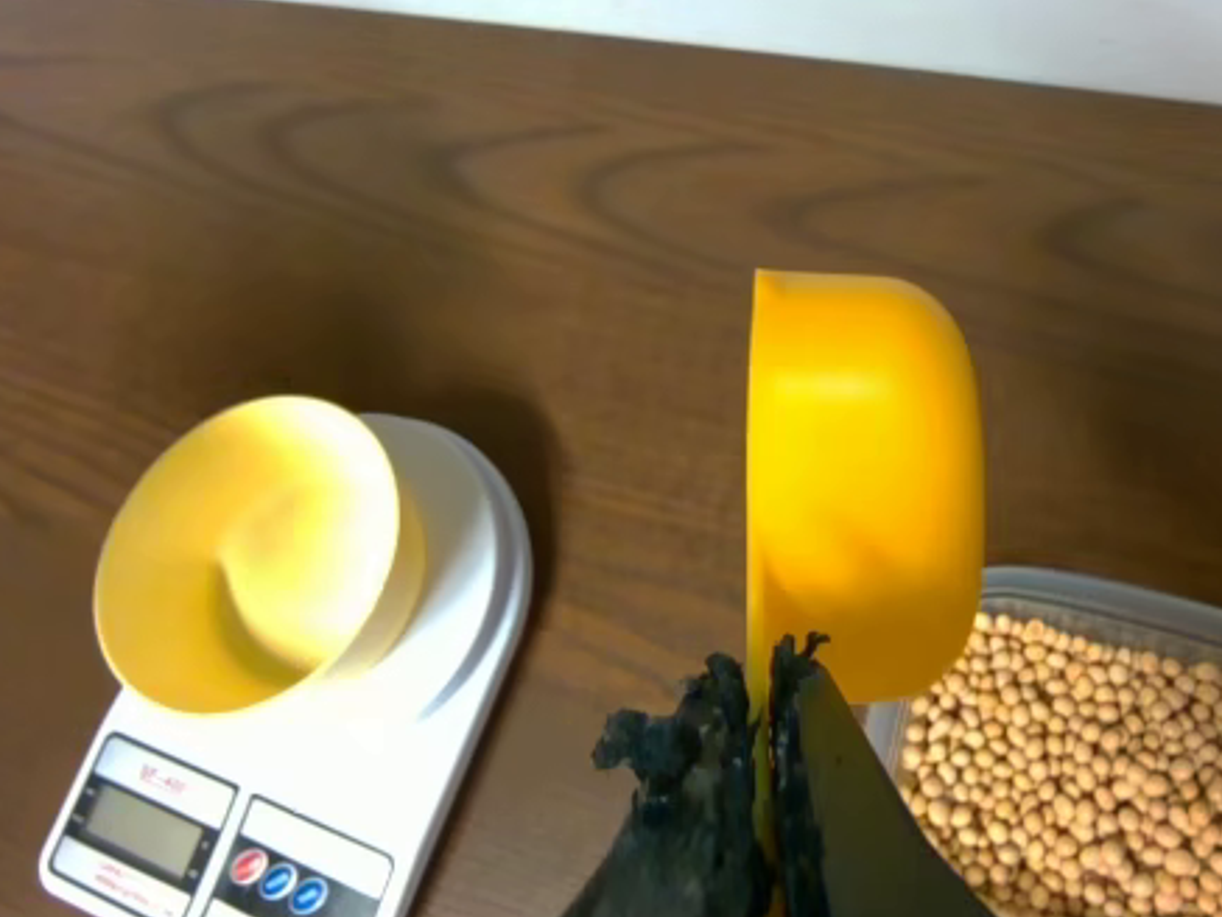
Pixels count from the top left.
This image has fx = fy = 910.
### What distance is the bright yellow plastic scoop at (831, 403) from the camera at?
11.2 centimeters.

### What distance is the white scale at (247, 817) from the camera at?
34.7 centimeters.

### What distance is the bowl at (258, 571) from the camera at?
36.7 centimeters.

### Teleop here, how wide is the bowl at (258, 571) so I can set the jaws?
Just about 12.2 centimeters.

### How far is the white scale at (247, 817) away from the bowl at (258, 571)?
9.4 centimeters or so.

